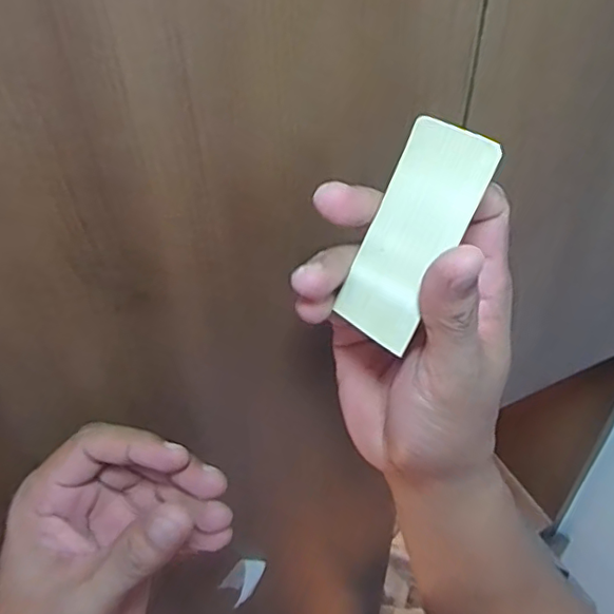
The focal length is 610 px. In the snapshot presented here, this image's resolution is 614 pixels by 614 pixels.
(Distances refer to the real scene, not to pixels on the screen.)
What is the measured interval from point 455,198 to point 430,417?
0.295 ft

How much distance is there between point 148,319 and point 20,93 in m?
0.12

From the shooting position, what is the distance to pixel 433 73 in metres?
0.27

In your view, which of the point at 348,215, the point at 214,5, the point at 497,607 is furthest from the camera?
the point at 497,607

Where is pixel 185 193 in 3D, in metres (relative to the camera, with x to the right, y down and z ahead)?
(-0.050, -0.046, 0.251)

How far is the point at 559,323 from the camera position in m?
0.47

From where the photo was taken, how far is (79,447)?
0.28 metres

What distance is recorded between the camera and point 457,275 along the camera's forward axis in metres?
0.21

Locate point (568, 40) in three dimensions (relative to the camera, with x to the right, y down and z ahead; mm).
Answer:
(127, -130, 299)

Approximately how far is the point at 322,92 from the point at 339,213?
0.05m

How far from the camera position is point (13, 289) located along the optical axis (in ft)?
0.80

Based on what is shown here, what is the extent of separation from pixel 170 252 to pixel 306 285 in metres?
0.07

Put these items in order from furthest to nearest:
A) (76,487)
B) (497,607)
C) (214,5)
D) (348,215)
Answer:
1. (497,607)
2. (76,487)
3. (348,215)
4. (214,5)

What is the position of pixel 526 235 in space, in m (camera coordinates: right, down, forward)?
(0.135, -0.044, 0.376)

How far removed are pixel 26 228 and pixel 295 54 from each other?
0.398 ft

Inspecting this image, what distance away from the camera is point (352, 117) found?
266mm

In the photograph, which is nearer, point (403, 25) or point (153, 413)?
point (403, 25)

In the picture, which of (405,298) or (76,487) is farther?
(76,487)

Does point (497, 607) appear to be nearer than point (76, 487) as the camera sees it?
No

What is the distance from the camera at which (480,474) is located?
0.940 feet

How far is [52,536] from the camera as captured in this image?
275mm

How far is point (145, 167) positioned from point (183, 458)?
5.05 inches

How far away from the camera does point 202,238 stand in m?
0.27
